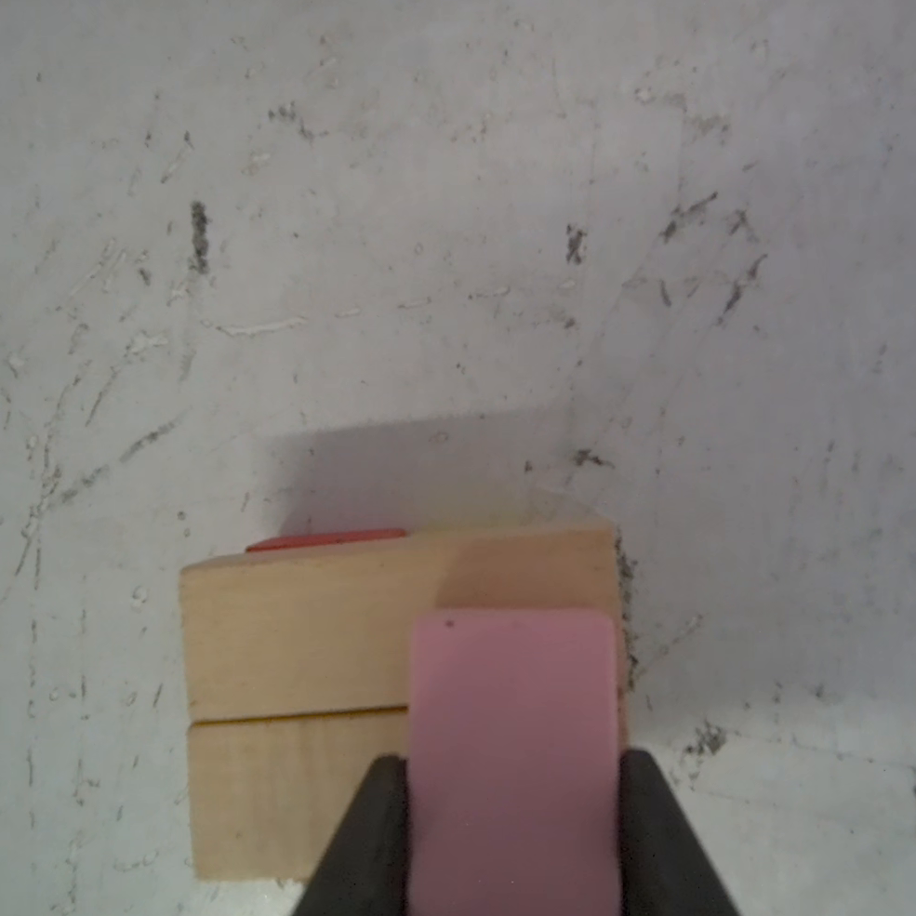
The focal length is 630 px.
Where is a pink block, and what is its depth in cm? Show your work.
Pixel: (513, 893)
Endpoints: (411, 806), (616, 806)
Size in pixels = 616 - 411 = 205 px
True size: about 2.7 cm
Depth = focal length * true size / size in pixels = 630 * 2.7 / 205 = 8.3 cm
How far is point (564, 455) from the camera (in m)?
0.133
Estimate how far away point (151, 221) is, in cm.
14.3
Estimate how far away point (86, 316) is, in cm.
14.3
